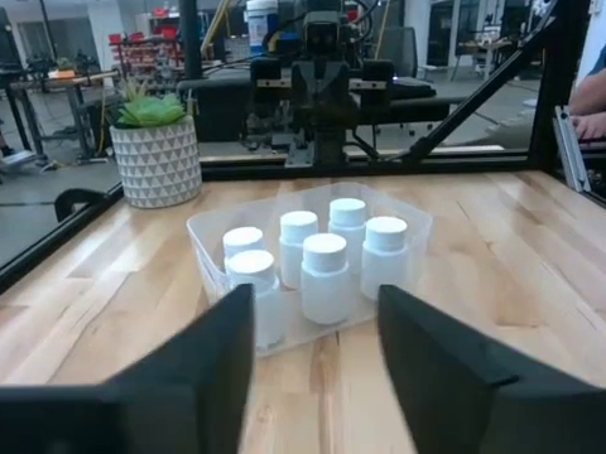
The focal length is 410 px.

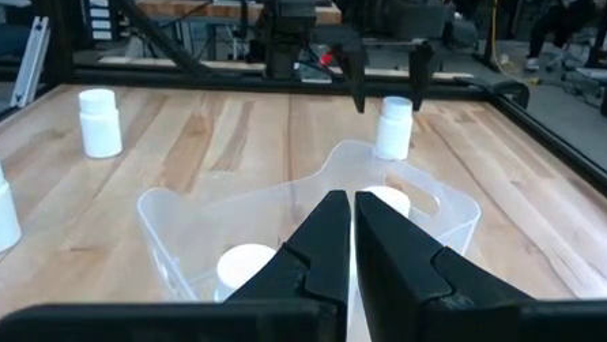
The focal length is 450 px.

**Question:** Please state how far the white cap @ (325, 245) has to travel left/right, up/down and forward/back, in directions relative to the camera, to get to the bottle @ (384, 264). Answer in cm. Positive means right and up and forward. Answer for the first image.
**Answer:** +5.3, -1.7, +1.5

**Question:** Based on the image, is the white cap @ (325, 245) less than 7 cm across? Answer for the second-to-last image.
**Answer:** yep

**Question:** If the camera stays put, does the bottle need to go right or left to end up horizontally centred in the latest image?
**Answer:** right

